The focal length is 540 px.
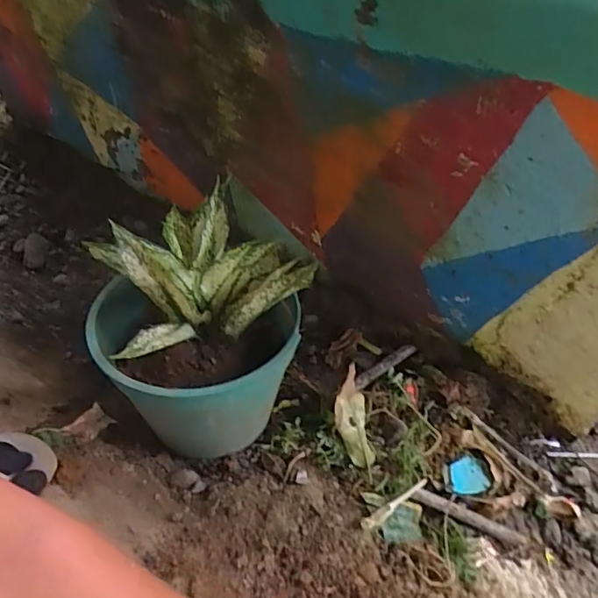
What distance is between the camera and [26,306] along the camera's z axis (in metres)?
0.843

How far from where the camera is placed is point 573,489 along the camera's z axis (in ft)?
2.308

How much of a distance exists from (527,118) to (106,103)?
68.5 cm

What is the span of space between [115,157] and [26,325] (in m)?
0.352

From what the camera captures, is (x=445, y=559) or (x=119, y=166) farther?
(x=119, y=166)

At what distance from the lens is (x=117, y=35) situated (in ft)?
2.661

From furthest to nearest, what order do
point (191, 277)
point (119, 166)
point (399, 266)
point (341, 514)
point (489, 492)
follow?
point (119, 166) → point (399, 266) → point (489, 492) → point (341, 514) → point (191, 277)

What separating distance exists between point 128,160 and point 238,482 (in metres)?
0.624

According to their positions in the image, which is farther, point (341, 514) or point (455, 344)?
point (455, 344)

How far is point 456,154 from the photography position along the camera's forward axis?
0.612 metres

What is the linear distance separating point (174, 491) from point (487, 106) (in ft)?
1.777

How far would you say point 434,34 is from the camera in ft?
2.055

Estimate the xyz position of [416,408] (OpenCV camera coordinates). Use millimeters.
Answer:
(157, 147, 721)

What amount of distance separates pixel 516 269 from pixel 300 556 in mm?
407

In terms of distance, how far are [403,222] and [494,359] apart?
22.5 cm

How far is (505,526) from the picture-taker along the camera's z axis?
0.635 metres

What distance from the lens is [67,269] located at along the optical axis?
2.952 feet

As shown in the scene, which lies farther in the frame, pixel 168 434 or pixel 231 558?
pixel 168 434

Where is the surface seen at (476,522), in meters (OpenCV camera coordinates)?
(0.209, 0.263, 0.633)

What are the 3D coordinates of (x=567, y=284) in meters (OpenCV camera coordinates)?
(0.306, -0.016, 0.613)

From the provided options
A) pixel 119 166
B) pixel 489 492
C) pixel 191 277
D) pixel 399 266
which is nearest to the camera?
pixel 191 277

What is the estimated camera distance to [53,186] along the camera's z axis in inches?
41.98

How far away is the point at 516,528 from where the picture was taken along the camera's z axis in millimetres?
639
